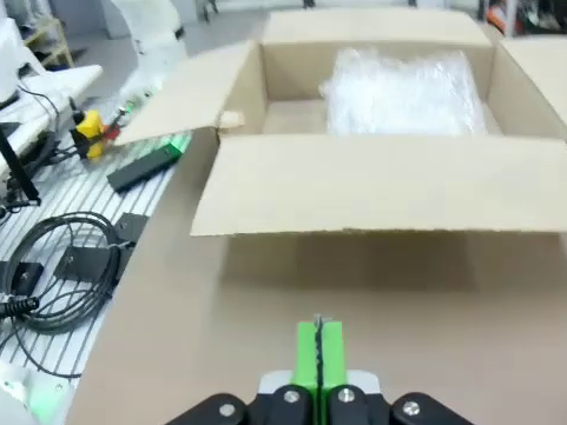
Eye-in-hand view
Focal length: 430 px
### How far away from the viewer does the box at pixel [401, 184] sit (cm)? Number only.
30.9

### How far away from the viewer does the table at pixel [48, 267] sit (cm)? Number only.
67.8

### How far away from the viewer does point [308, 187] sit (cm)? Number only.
32.2

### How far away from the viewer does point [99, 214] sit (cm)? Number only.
74.0

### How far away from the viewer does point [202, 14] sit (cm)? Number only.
337.2

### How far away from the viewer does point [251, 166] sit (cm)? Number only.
35.6

